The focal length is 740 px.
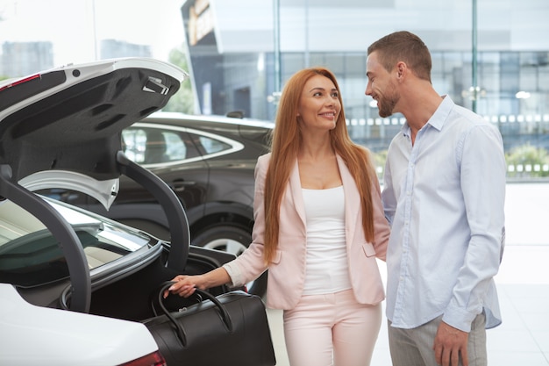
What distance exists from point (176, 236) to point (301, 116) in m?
0.58

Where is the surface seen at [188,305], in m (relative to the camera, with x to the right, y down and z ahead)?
(-0.28, 0.40, 2.43)

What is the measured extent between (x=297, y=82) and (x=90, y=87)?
2.79ft

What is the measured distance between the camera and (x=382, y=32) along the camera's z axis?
878 centimetres

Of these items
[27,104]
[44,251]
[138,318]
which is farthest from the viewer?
[138,318]

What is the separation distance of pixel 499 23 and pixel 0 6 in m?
5.68

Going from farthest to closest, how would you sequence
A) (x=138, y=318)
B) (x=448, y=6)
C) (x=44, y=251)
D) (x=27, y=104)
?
(x=448, y=6) → (x=138, y=318) → (x=44, y=251) → (x=27, y=104)

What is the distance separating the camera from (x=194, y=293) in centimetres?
237

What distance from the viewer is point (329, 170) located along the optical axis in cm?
244

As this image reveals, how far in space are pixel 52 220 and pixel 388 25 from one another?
24.3 feet

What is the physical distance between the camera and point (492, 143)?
6.18 ft

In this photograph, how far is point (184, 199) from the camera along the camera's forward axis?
4.80 metres

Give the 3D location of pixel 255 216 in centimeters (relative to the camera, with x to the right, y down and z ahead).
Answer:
(-6, 11, 243)

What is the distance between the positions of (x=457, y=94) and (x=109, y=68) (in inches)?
295

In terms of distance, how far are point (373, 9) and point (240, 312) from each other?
23.5ft

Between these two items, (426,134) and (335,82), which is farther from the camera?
(335,82)

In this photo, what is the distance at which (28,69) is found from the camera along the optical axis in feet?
28.7

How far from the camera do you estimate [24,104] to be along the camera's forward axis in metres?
1.74

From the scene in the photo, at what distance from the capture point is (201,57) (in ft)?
28.7

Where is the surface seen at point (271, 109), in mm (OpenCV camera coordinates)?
(-36, -868, 8750)

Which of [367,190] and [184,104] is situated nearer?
[367,190]

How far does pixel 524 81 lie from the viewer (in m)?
8.77

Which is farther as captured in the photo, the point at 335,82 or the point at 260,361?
the point at 335,82
